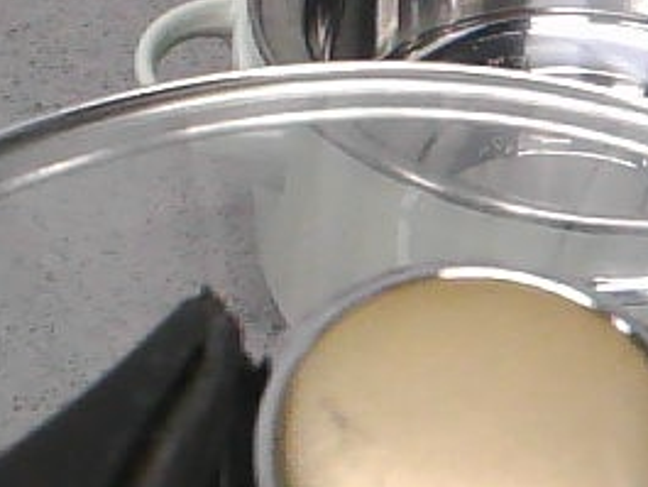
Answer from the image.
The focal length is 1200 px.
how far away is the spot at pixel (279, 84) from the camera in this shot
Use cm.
roughly 20.7 cm

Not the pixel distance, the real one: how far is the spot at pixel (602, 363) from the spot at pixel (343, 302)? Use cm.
roughly 2.4 cm

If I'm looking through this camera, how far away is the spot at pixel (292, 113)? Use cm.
roughly 20.8 cm

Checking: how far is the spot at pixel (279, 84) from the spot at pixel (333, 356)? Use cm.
roughly 10.6 cm

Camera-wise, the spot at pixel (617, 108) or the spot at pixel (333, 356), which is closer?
the spot at pixel (333, 356)

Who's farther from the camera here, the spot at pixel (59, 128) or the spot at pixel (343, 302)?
the spot at pixel (59, 128)

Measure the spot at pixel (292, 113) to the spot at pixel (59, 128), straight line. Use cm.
roughly 3.7 cm

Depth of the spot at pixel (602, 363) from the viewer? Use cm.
roughly 10.6 cm

